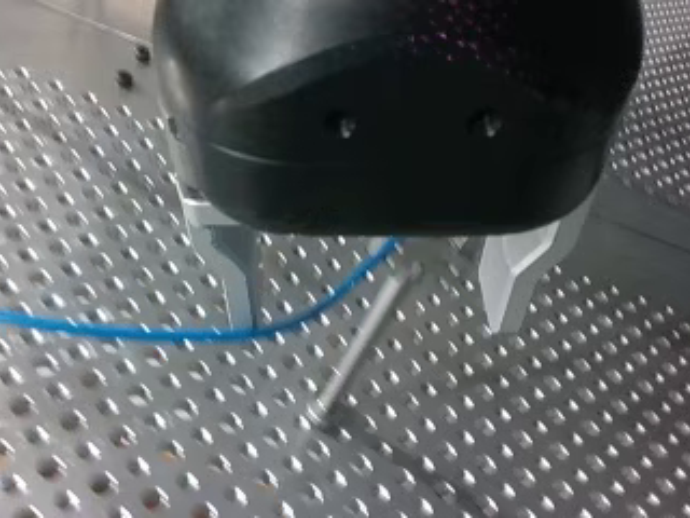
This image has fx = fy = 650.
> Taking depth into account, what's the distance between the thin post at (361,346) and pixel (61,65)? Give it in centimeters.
Around 27cm.
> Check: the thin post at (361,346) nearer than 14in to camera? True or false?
true
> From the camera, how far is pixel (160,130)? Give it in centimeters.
38cm or so.
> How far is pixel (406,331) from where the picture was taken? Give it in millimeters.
Roughly 346mm.
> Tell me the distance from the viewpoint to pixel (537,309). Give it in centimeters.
Roughly 39cm.
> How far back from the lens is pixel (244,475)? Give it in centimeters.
27cm, roughly.
